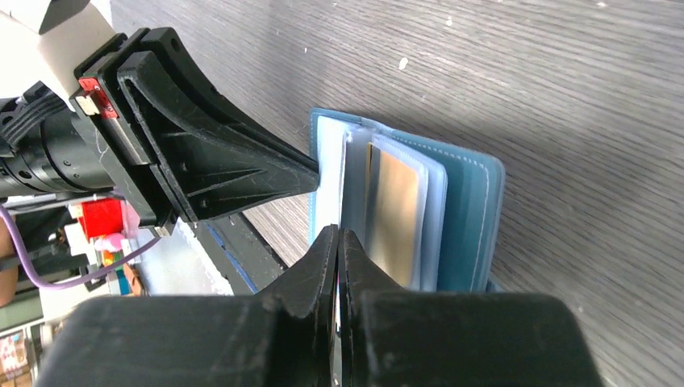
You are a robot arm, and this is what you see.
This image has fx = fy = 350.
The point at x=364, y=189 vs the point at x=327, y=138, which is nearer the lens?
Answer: the point at x=364, y=189
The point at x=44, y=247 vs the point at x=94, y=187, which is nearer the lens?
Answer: the point at x=94, y=187
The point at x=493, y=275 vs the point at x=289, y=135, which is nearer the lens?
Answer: the point at x=493, y=275
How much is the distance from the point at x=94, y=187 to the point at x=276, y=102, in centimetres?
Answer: 13.0 cm
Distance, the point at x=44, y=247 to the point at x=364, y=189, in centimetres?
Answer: 150.4 cm
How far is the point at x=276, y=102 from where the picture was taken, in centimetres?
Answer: 26.4 cm
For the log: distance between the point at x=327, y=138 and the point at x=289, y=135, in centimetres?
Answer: 6.4 cm
